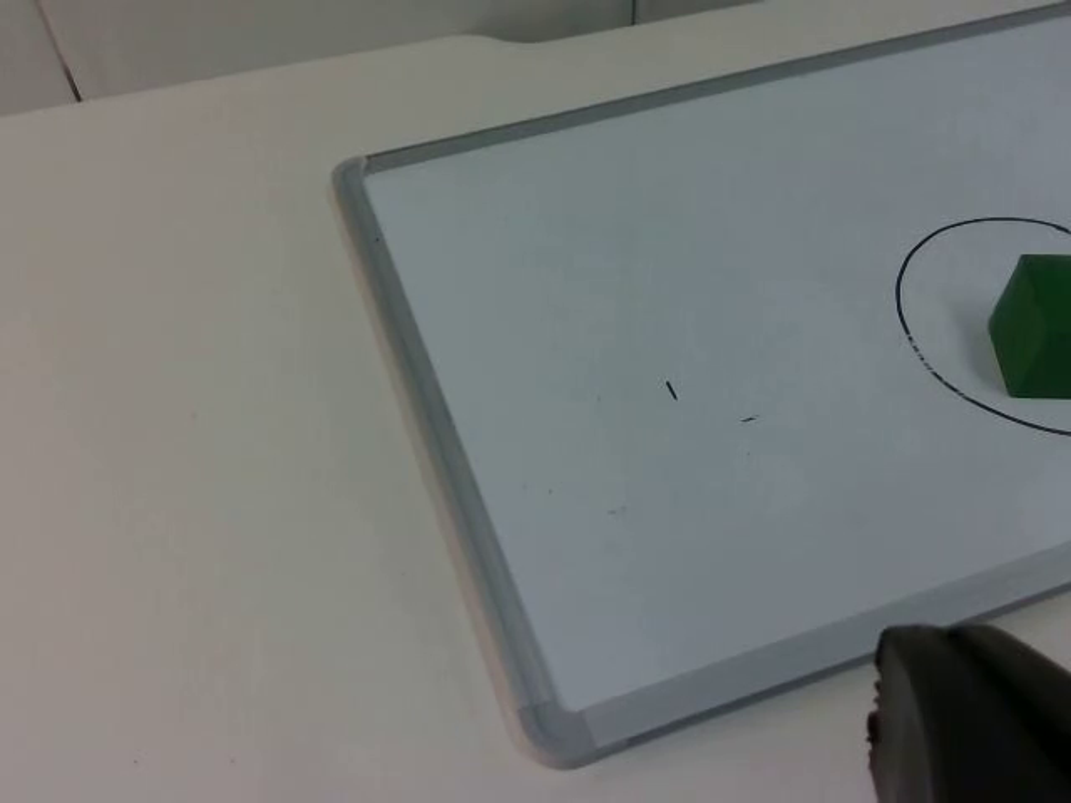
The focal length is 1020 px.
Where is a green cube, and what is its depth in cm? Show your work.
Location: (1036, 327)
Opposite edges: (1029, 255), (1029, 397)
Span in pixels = 397 - 255 = 142 px
Physical span ≈ 6.6 cm
Distance = focal length · physical span / span in pixels = 1020 · 6.6 / 142 = 47.4 cm
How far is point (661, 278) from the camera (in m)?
0.549
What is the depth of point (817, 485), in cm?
46.1
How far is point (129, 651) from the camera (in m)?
0.414
